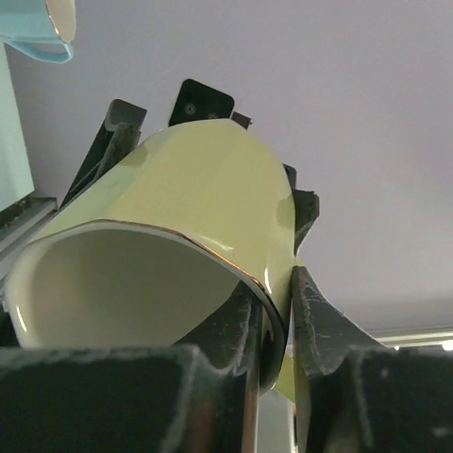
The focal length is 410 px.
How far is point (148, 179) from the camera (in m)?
0.124
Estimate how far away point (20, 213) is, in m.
0.559
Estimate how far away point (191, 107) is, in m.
0.298
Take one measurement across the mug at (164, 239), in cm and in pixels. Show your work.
Real span ≈ 7.6 cm
Endpoints: (50, 221), (294, 260)
Apparent span = √((294 - 50)² + (260 - 221)²) = 247 px
